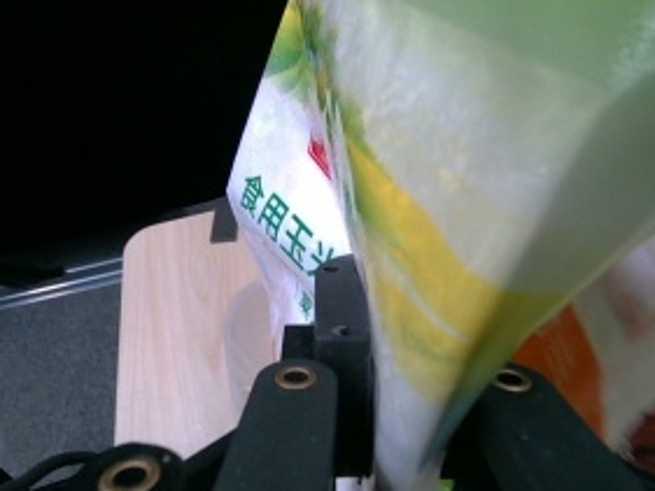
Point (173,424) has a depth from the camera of 31.4 cm.
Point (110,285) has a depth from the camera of 120.3 cm.
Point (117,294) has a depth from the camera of 118.4 cm.
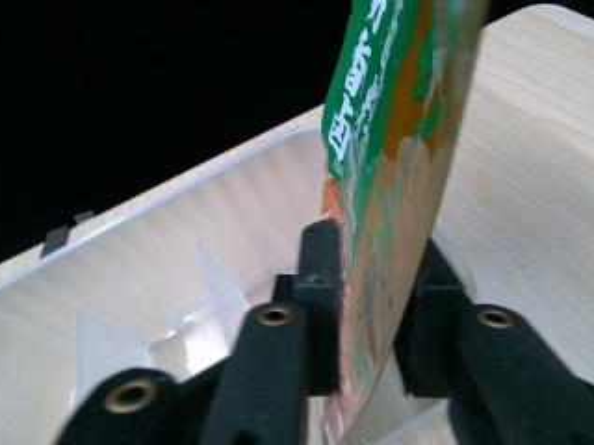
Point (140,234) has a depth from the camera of 22.1 cm.
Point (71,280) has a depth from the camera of 22.3 cm.
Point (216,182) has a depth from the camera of 21.9 cm.
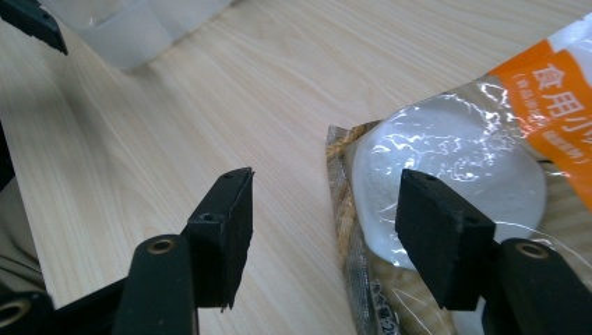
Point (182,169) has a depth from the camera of 22.0 cm.
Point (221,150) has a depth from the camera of 22.2 cm.
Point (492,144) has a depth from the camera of 13.9 cm.
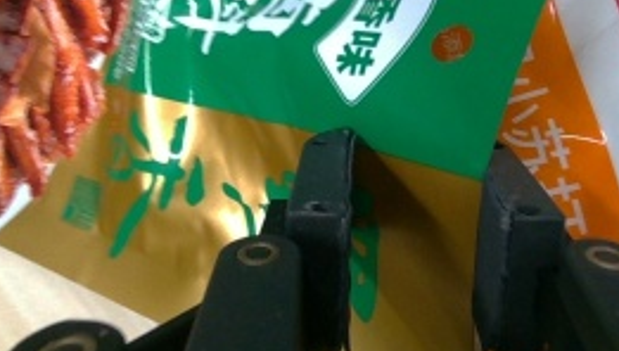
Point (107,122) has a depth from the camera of 15.8 cm.
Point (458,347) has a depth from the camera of 11.1 cm.
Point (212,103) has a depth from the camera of 12.8 cm.
